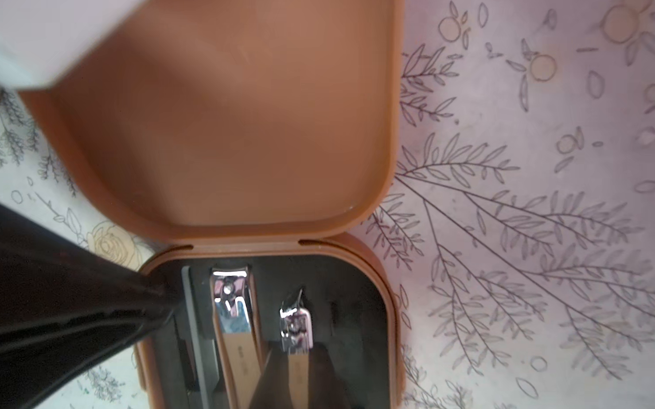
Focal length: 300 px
Operator: Does the gap between the lens and the surface at (461,48) exceed 200 mm?
Robot: no
Operator: Does the gap between the lens and the surface at (86,209) exceed 320 mm?
Robot: no
Operator: Does the gap between the lens and the surface at (18,70) exceed 70 mm?
Robot: no
Operator: Does the gap between the lens and the surface at (250,387) exceed 50 mm?
Robot: yes
Operator: Does the gap between the lens and the surface at (345,268) exceed 200 mm?
Robot: no
